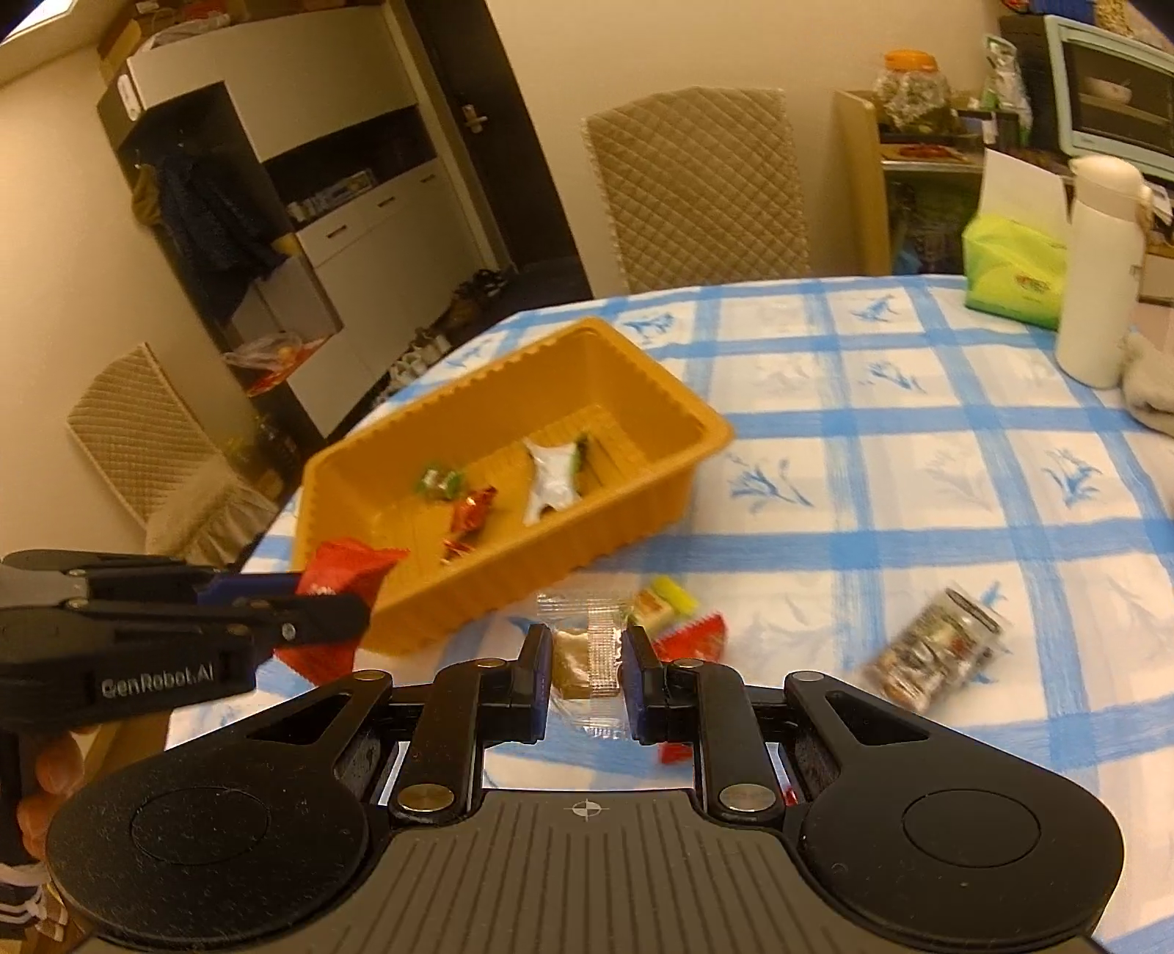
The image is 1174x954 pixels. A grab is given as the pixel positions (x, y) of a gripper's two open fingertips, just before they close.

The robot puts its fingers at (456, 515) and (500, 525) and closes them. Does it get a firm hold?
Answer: Yes

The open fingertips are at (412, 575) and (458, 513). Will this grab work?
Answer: No

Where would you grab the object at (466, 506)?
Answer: [[444, 520], [507, 525]]

